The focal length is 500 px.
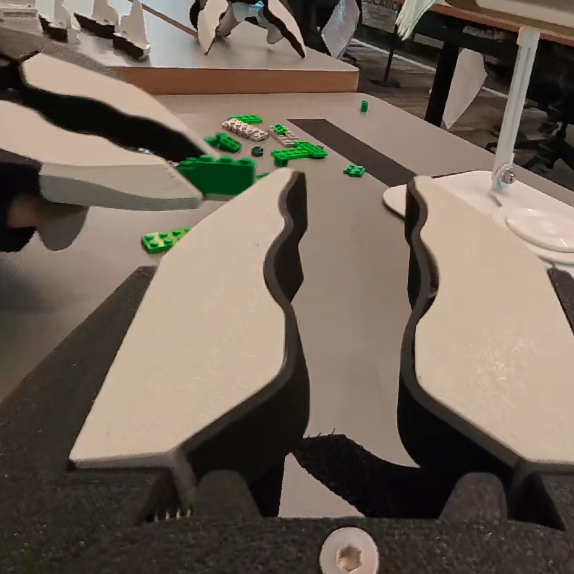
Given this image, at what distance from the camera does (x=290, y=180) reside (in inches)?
4.62

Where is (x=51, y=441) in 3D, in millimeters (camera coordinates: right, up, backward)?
(-29, -18, -72)

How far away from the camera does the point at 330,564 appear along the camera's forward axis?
0.179ft

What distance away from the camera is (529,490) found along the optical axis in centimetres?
6.3

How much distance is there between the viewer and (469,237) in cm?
9.7

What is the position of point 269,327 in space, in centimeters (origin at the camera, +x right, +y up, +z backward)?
(-0.2, -0.6, -8.3)

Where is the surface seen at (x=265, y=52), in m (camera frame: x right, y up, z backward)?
(-0.025, 0.343, -0.685)

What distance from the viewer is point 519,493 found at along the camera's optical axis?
6.4 centimetres

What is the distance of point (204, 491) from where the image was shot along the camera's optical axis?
6.4cm

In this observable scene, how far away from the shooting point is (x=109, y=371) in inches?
3.14

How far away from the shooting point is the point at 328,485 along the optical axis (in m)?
0.192

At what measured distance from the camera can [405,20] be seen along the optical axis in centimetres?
35.0
